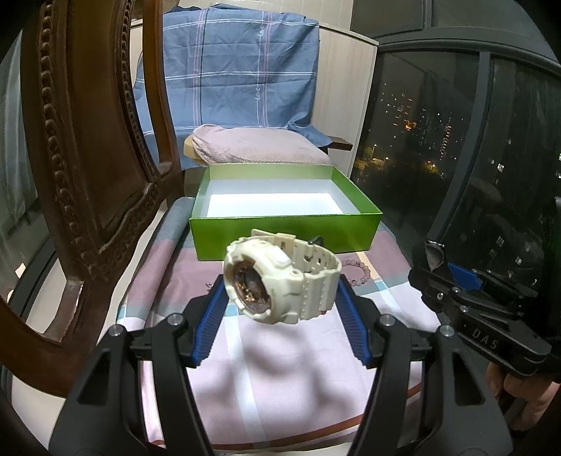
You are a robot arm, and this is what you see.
In this image, the depth of the spot at pixel (120, 295) is roughly 16.7 cm.
Comparing how far the spot at pixel (130, 138) and the spot at pixel (418, 149) are from the camera, the nearer is the spot at pixel (130, 138).
The range from the camera to the spot at pixel (359, 48) is 87.6 cm.
From the viewpoint of this photo, the spot at pixel (278, 46) is 81.0 cm away.
Between the spot at pixel (324, 181) and the spot at pixel (445, 178), the one more in the foreground is the spot at pixel (324, 181).
